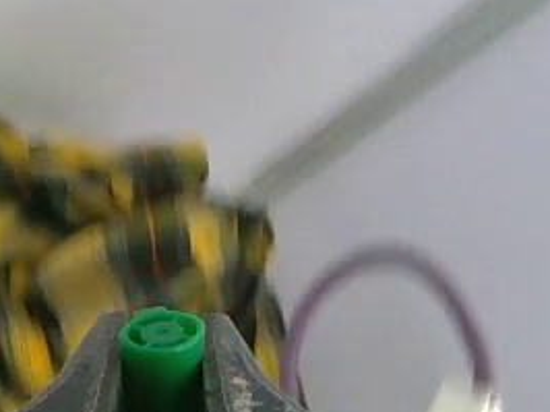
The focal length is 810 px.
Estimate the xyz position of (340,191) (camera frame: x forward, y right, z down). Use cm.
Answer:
(101.2, 7.8, -1.7)

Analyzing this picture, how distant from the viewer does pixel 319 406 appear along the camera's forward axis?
965 mm

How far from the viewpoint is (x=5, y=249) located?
0.597m

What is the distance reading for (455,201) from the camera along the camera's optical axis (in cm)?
93.1

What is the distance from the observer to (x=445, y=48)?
3.152ft

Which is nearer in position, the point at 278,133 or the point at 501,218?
the point at 501,218

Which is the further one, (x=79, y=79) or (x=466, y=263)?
(x=466, y=263)

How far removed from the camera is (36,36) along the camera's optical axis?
715 mm

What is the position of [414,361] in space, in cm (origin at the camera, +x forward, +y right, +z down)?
(91.8, 15.3, 17.3)

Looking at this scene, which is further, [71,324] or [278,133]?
[278,133]

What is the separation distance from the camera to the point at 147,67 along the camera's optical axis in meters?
0.813

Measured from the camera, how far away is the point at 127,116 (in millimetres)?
869

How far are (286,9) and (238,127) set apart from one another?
0.184 meters

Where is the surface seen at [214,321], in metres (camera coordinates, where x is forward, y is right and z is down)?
(0.137, -0.011, 0.020)

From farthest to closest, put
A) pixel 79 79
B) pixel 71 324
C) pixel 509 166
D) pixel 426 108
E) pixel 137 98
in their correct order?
pixel 426 108 → pixel 509 166 → pixel 137 98 → pixel 79 79 → pixel 71 324

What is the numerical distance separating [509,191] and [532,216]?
0.037 metres

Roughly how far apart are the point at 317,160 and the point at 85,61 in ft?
1.171

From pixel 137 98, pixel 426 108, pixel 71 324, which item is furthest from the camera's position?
pixel 426 108

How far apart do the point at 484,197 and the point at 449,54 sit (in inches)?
6.77

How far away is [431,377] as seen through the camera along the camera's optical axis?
35.59 inches

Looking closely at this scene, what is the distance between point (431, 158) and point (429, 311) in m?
0.175

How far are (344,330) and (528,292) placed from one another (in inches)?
8.40

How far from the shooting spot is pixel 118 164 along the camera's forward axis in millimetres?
671
